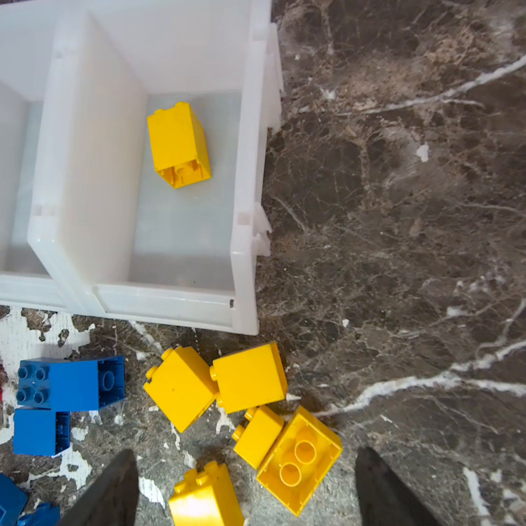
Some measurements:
Seen from the camera, does reaching the blue brick located at (62, 385) from its left put the hand between the yellow brick located at (204, 505) and the blue brick located at (62, 385)?
no
In standard image coordinates, where y grows downward, which of the blue brick located at (62, 385) or the yellow brick located at (204, 505) has the larger y value?
the yellow brick
Poking the blue brick located at (62, 385) so it moves toward the image's vertical centre line: left or right side?
left
If I put my fingers on the right side of the square blue lego located at (40, 427), from the camera's view, are they between the square blue lego located at (40, 427) and the yellow brick located at (204, 505)?
yes
Suppose the image is mirrored top-to-bottom; is the yellow brick located at (204, 505) then positioned lower in it than the blue brick located at (62, 385)?
no
